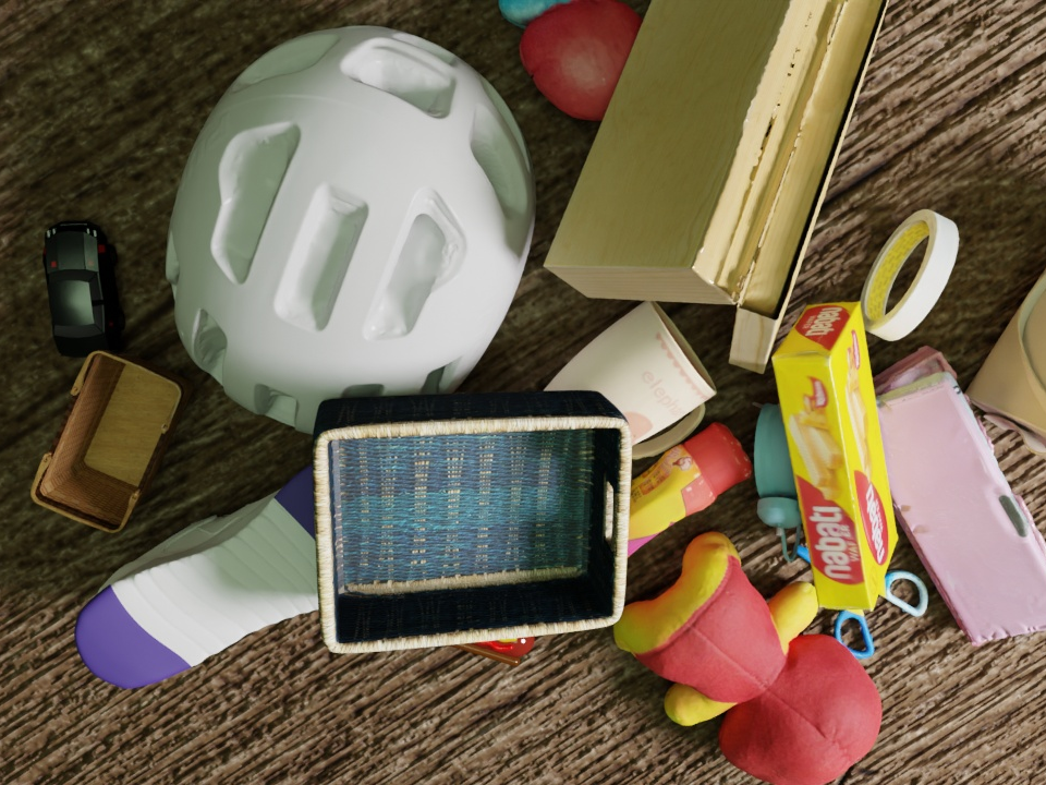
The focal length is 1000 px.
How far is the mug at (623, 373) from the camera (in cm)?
71.5
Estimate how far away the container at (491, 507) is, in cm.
62.9
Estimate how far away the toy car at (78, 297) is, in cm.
67.1
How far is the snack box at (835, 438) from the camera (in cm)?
70.1
